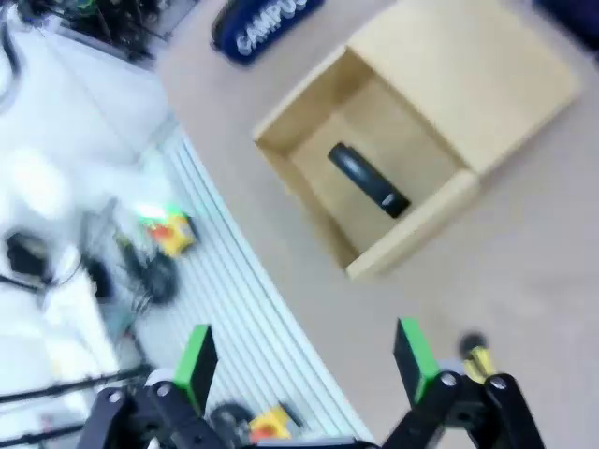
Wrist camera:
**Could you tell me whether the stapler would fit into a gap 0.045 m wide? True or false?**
True

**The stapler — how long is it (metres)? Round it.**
Approximately 0.12 m

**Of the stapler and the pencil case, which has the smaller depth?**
The stapler

